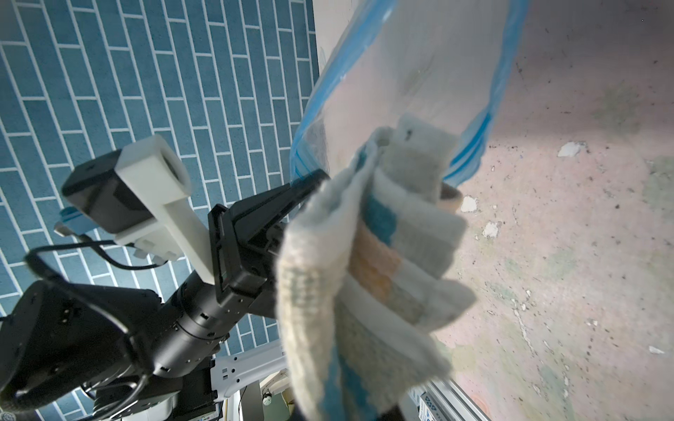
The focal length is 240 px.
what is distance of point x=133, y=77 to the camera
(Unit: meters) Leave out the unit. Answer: 0.52
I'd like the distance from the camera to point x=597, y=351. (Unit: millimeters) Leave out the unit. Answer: 183
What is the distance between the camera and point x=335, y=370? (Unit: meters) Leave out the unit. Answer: 0.07
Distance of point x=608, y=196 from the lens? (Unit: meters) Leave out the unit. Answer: 0.16
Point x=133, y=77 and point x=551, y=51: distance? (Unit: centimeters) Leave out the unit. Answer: 72
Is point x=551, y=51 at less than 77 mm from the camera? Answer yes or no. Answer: No
